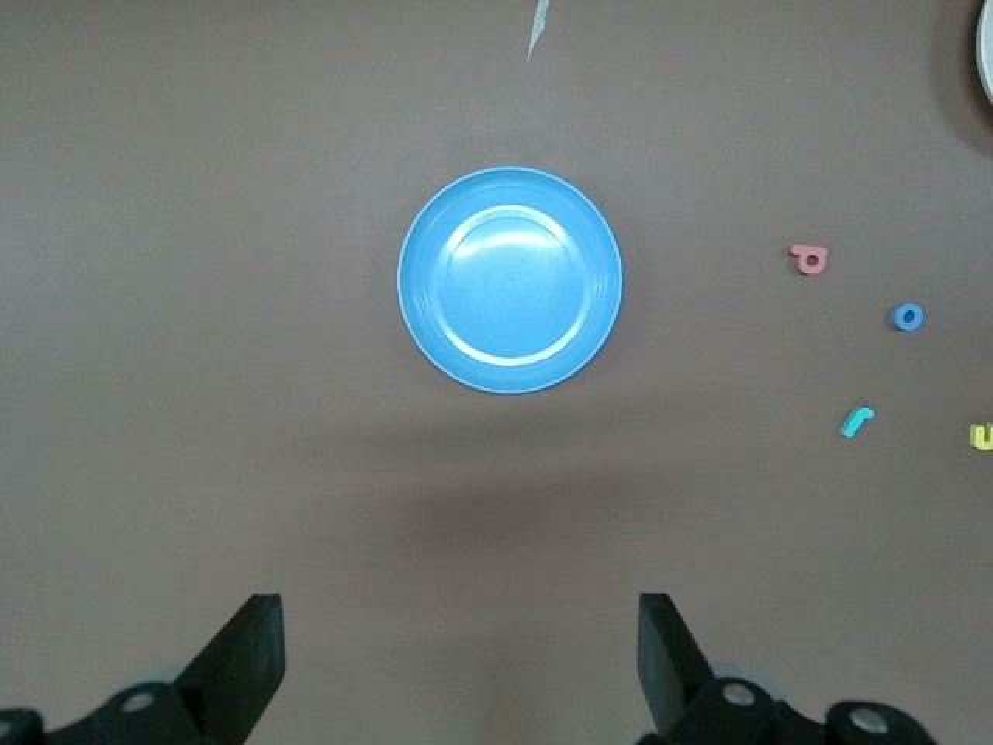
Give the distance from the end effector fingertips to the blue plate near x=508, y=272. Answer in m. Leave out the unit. 0.413
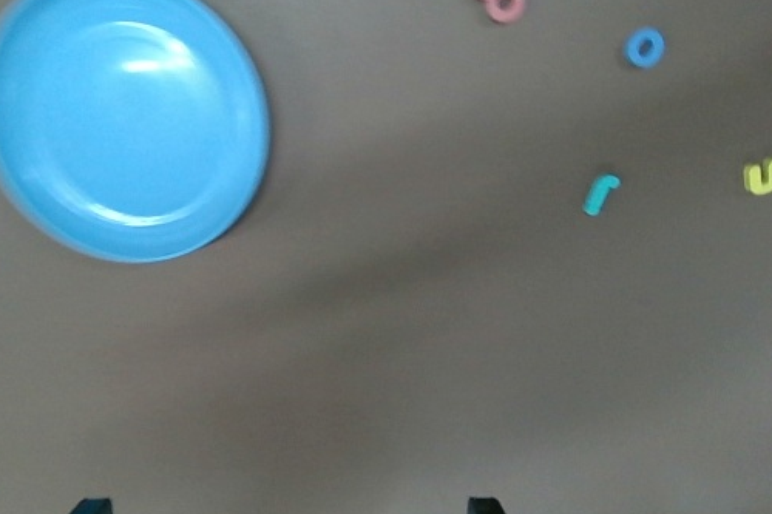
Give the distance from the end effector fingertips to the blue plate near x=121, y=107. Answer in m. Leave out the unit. 0.352
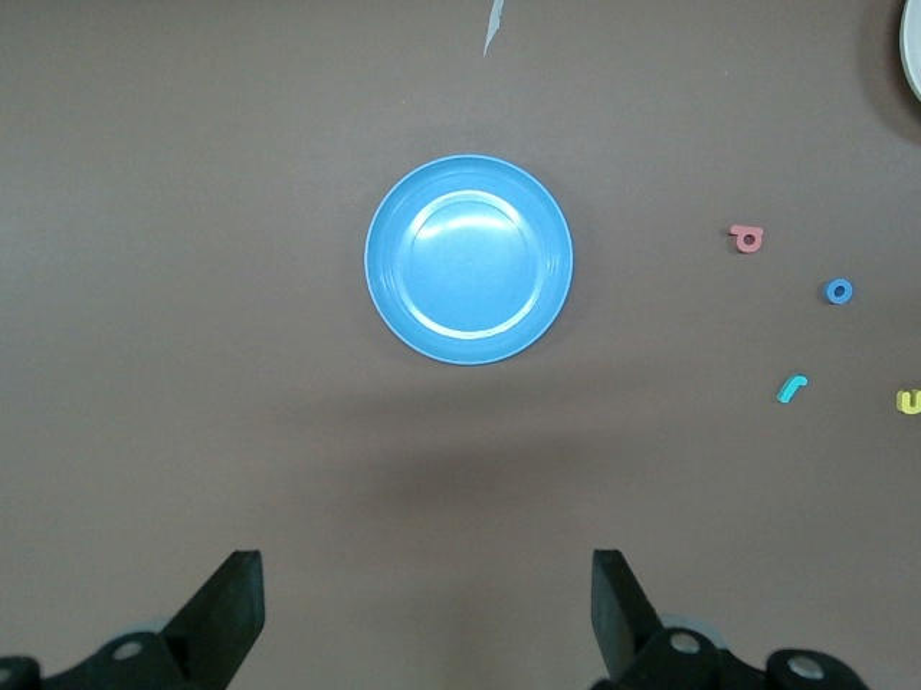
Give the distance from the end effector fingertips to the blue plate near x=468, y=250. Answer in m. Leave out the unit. 0.413
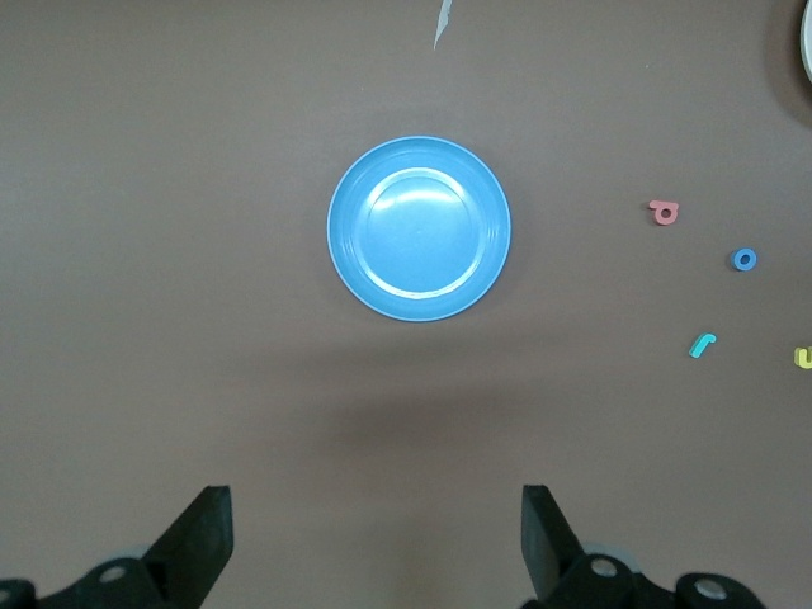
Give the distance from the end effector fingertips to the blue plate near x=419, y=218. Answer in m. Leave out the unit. 0.414
